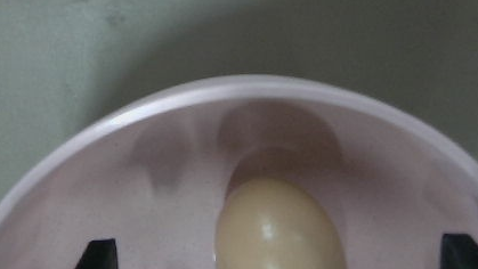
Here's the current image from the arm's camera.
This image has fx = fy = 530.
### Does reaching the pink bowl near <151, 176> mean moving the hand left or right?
Pretty sure it's left.

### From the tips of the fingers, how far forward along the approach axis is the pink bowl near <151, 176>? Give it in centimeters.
It's 2.3 centimeters.

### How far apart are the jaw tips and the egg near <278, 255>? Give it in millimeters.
8 millimeters.

